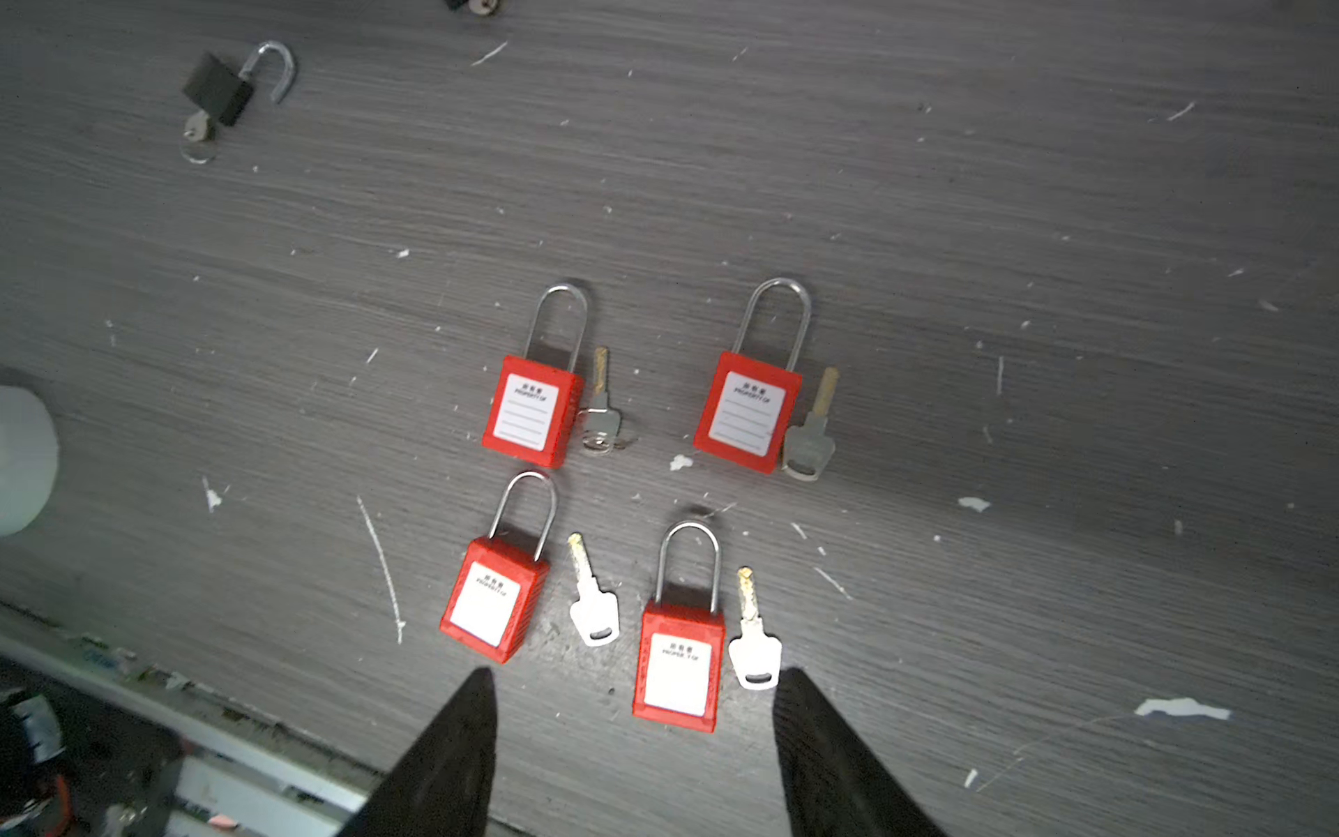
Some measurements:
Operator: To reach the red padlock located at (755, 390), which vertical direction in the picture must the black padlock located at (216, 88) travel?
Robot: down
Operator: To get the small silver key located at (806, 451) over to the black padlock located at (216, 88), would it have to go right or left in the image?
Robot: left
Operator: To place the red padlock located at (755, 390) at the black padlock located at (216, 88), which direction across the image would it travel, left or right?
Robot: left
